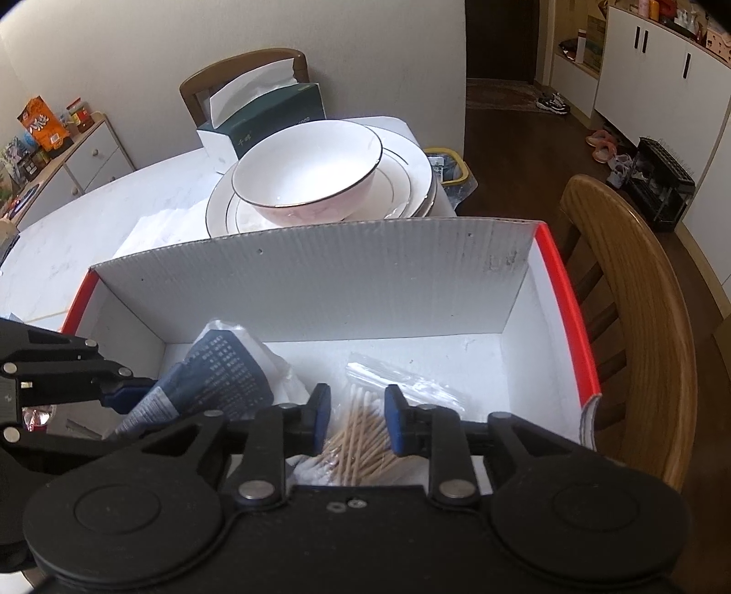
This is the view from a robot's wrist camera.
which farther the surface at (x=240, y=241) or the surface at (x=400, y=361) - The surface at (x=400, y=361)
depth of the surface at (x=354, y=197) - 21.7 centimeters
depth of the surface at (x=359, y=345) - 23.9 centimeters
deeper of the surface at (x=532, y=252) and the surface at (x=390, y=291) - The surface at (x=390, y=291)
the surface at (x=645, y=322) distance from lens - 21.5 centimeters
